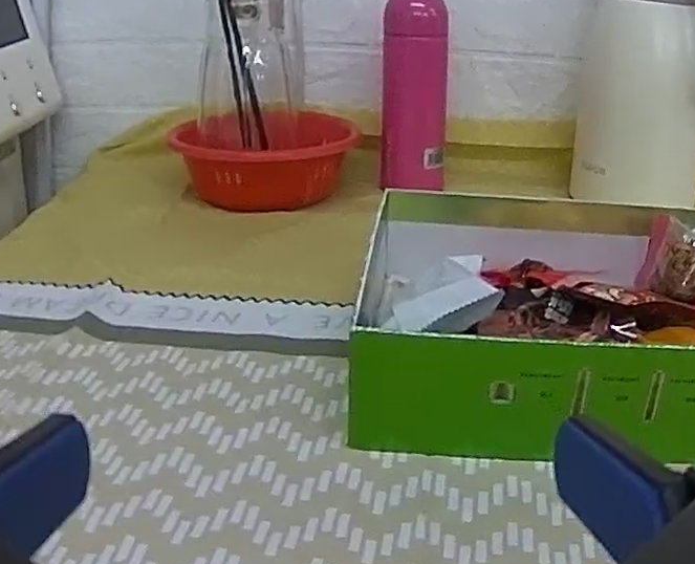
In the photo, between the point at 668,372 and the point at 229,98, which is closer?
the point at 668,372

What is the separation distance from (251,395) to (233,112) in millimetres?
353

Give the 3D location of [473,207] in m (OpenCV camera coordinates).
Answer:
(0.088, -0.052, 0.543)

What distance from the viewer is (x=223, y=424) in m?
0.408

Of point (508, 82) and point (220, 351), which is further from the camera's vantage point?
point (508, 82)

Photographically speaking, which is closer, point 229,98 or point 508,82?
point 229,98

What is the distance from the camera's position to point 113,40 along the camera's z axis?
82.4 centimetres

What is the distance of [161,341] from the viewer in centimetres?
48.5

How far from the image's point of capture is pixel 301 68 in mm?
816

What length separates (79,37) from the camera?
825 mm

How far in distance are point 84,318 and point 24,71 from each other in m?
0.399

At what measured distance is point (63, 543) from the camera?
31.7 cm

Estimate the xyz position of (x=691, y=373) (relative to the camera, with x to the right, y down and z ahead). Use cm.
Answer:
(16.4, 4.5, 34.7)

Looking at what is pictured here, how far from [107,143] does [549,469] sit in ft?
2.176

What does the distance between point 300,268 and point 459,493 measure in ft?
0.901

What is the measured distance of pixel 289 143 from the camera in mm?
737

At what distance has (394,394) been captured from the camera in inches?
14.67
